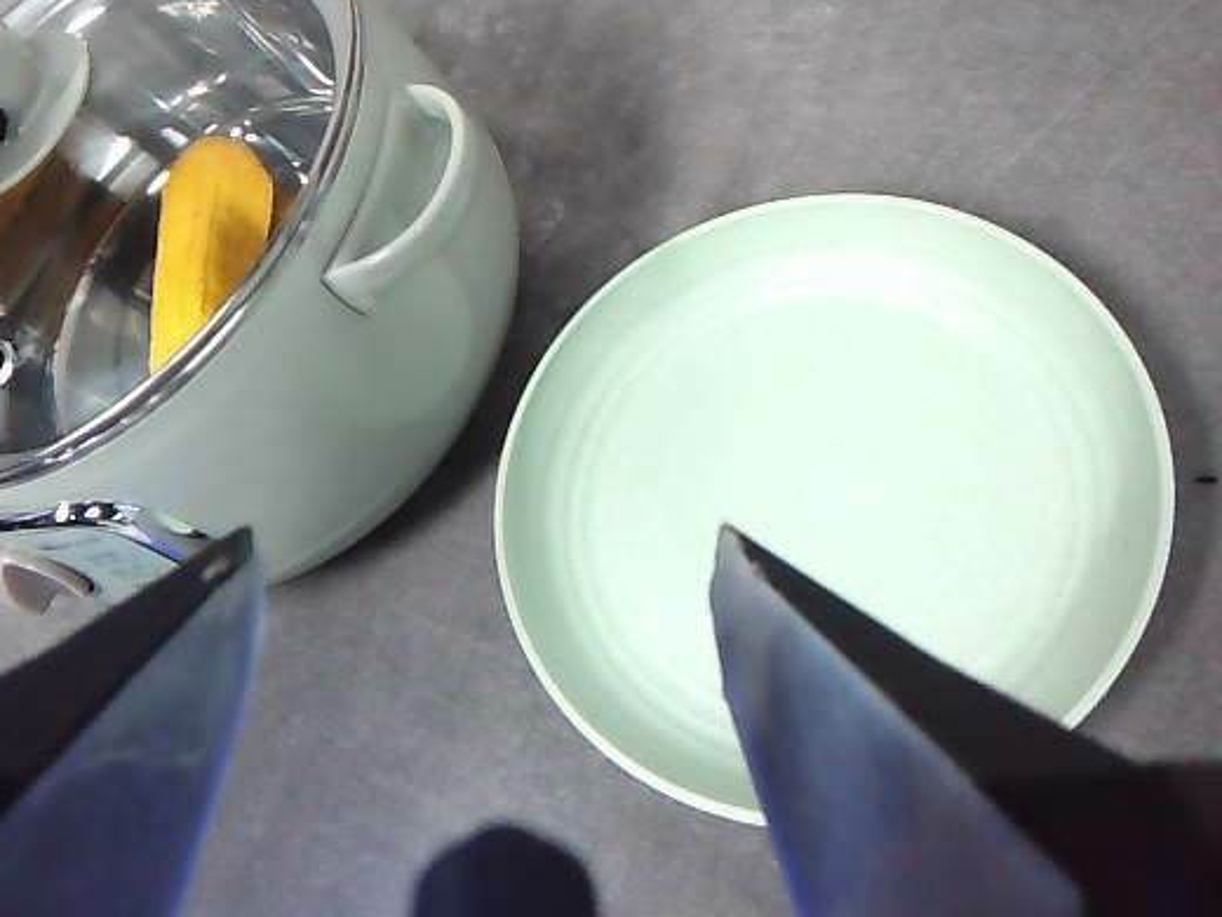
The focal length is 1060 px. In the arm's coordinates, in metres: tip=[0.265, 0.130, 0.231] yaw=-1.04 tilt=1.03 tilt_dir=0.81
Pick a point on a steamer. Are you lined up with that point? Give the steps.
Steamer: at (374, 377)
Spot straight below the gripper: (805, 852)
Error right in the image ≈ -0.102 m
Error up in the image ≈ 0.136 m
Image right, in the arm's axes = (cos(yaw), sin(yaw)) = (cos(-1.04), sin(-1.04)) = (0.506, -0.862)
Image up, in the arm's axes = (-sin(yaw), cos(yaw)) = (0.862, 0.506)
Move = error right · image right + error up · image up = -0.102 · (0.506, -0.862) + 0.136 · (0.862, 0.506) = (0.066, 0.157) m
Goal = tip + move = (0.265, 0.130) + (0.066, 0.157) = (0.331, 0.287) m
Length of the move = √(0.066² + 0.157²) = 0.170 m
Lined up (within 0.02 m)? 0.170 ≥ 0.02, so no
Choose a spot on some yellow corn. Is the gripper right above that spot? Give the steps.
Yellow corn: at (212, 250)
Spot straight below the gripper: (805, 852)
Error right in the image ≈ -0.170 m
Error up in the image ≈ 0.202 m
Image right, in the arm's axes = (cos(yaw), sin(yaw)) = (cos(-1.04), sin(-1.04)) = (0.506, -0.862)
Image up, in the arm's axes = (-sin(yaw), cos(yaw)) = (0.862, 0.506)
Move = error right · image right + error up · image up = -0.170 · (0.506, -0.862) + 0.202 · (0.862, 0.506) = (0.088, 0.249) m
Goal = tip + move = (0.265, 0.130) + (0.088, 0.249) = (0.353, 0.379) m
Length of the move = √(0.088² + 0.249²) = 0.264 m
Lined up (within 0.02 m)? 0.264 ≥ 0.02, so no
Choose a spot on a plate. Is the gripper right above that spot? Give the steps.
Plate: at (849, 494)
Spot straight below the gripper: (805, 852)
Error right in the image ≈ 0.033 m
Error up in the image ≈ 0.099 m
Image right, in the arm's axes = (cos(yaw), sin(yaw)) = (cos(-1.04), sin(-1.04)) = (0.506, -0.862)
Image up, in the arm's axes = (-sin(yaw), cos(yaw)) = (0.862, 0.506)
Move = error right · image right + error up · image up = 0.033 · (0.506, -0.862) + 0.099 · (0.862, 0.506) = (0.102, 0.022) m
Goal = tip + move = (0.265, 0.130) + (0.102, 0.022) = (0.367, 0.152) m
Length of the move = √(0.102² + 0.022²) = 0.104 m
Lined up (within 0.02 m)? 0.104 ≥ 0.02, so no
